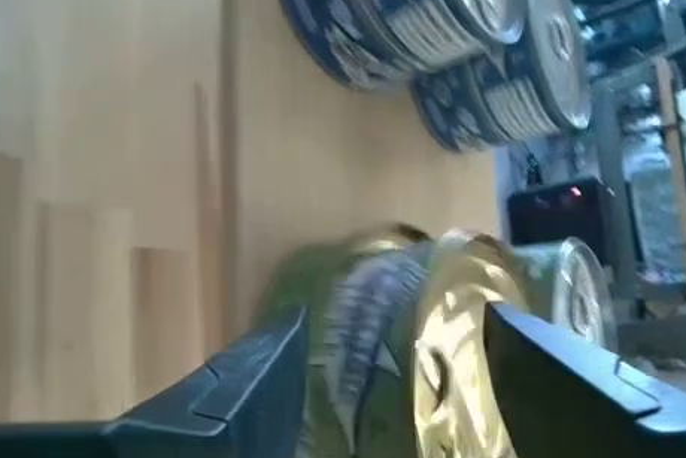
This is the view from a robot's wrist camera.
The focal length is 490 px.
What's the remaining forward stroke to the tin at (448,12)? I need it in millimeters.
Around 84 mm to go.
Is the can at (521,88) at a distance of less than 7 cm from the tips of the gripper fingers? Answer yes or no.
No.
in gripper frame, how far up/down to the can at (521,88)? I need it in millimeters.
It's 43 mm up.
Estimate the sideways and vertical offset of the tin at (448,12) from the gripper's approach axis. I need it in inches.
The gripper should go 0.8 in to the right and 2.8 in up.
